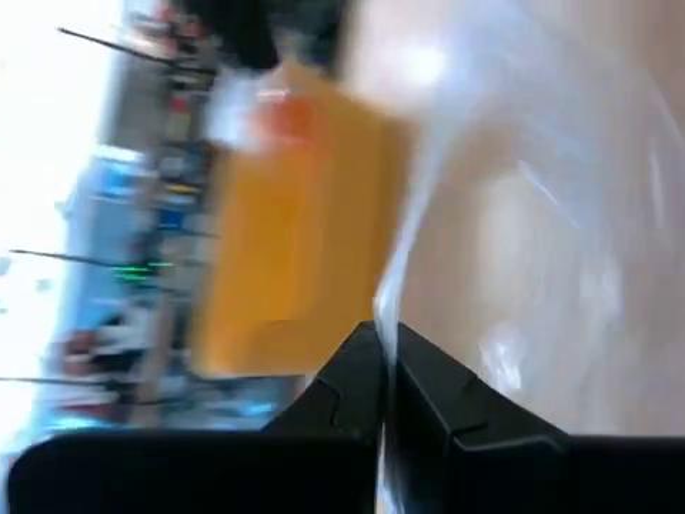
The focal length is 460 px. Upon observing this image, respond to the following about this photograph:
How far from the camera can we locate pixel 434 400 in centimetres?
6.7

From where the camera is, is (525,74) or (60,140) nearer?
(525,74)

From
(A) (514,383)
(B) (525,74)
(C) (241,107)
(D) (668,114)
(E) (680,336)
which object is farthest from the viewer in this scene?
(C) (241,107)

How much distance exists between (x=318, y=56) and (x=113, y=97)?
3.238 m

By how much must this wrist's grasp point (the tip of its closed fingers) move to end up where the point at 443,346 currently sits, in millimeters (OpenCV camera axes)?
(56, 37, 186)

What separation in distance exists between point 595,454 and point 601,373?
191mm

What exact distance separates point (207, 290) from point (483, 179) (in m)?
0.316

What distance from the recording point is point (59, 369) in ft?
9.980

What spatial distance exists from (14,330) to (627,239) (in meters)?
3.647

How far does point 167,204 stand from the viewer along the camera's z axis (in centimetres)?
335.1

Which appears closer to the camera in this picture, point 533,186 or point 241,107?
point 533,186

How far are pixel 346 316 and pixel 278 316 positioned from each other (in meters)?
0.165

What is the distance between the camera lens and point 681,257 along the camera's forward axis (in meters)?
0.178

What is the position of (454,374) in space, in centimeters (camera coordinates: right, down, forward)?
(1.8, 1.9, 7.5)

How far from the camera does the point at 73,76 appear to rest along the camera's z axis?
10.474 feet

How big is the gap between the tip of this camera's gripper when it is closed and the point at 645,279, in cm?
14.1

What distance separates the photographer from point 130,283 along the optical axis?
3231 mm

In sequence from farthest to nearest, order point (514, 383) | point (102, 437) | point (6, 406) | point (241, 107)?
point (6, 406), point (241, 107), point (514, 383), point (102, 437)

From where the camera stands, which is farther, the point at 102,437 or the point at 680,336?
the point at 680,336

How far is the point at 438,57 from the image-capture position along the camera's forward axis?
369 mm

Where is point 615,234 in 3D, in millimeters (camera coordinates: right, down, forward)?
(120, -10, 205)

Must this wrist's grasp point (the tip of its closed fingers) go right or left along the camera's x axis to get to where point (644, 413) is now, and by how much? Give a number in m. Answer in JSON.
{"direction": "right", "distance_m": 0.109}

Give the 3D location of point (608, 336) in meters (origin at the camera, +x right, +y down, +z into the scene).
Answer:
(0.113, 0.034, 0.198)

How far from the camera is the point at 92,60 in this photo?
3.237 metres

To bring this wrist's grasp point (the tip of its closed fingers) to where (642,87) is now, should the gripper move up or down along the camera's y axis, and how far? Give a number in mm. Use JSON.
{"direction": "up", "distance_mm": 95}

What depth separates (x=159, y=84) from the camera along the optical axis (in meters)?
3.392

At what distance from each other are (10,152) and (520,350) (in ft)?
12.173
